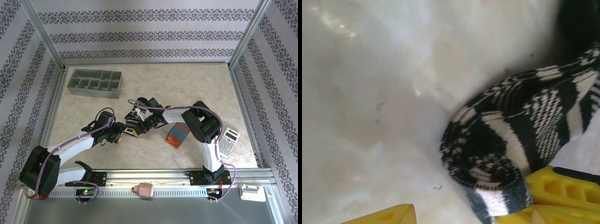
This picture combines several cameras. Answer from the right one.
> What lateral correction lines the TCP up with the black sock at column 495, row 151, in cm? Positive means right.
1.0
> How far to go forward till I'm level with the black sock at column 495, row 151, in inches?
1.4
